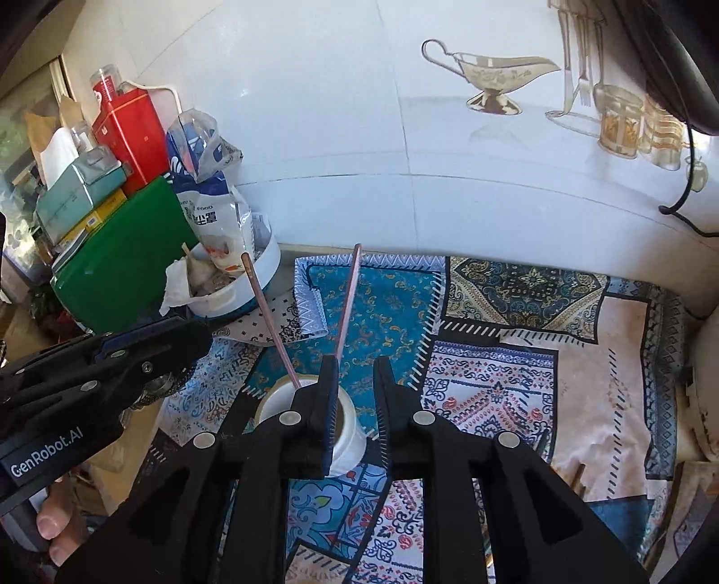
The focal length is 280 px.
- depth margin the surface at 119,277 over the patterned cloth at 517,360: 0.049 m.
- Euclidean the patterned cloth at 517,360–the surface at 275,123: 0.435 m.
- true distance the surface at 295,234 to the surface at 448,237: 0.253 m.
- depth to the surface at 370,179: 0.327 m.
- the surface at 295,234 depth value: 0.460 m.
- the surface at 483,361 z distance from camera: 0.306 m.
